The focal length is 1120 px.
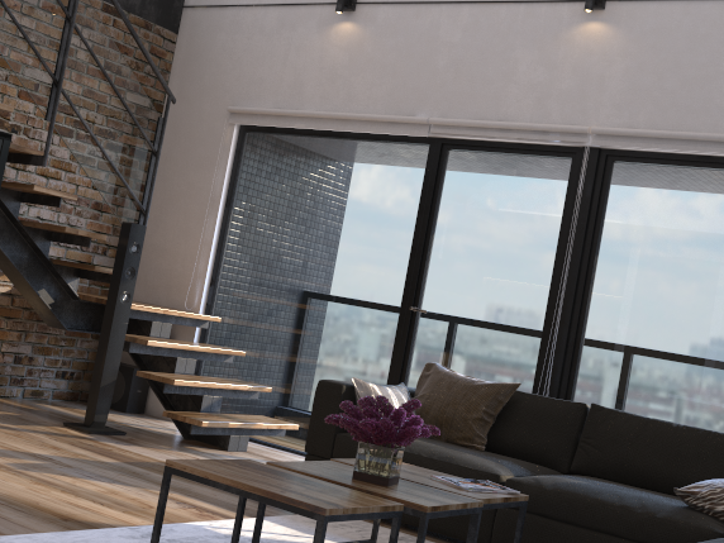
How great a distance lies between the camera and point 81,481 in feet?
15.9

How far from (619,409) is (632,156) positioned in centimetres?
136

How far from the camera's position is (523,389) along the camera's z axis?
6226mm

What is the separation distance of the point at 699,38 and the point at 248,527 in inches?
135

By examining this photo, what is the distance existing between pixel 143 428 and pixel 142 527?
9.31 feet

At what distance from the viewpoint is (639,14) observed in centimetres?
605

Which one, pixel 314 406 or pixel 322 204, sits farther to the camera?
pixel 322 204

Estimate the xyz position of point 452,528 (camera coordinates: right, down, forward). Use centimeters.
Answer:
(40, 112, 490)

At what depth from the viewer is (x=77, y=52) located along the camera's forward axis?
6.13 metres

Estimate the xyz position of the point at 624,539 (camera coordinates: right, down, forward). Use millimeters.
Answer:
(1048, 1070, 4466)

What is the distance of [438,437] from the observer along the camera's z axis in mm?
5583

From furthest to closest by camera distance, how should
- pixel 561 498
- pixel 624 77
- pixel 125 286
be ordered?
pixel 125 286 > pixel 624 77 > pixel 561 498

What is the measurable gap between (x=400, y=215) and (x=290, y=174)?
93cm

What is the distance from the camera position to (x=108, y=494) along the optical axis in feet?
15.4

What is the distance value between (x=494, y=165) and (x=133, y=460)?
2.62 meters

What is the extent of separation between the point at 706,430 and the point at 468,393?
1.16 m

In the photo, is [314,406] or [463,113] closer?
[314,406]

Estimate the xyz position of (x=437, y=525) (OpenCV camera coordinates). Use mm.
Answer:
(332, 1117, 4938)

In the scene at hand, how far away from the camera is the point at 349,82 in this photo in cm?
710

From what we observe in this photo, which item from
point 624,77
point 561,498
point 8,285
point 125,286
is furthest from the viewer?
point 8,285

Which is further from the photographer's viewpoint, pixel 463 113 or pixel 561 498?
pixel 463 113

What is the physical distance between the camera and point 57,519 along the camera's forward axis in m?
4.06

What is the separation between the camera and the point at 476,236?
653 centimetres
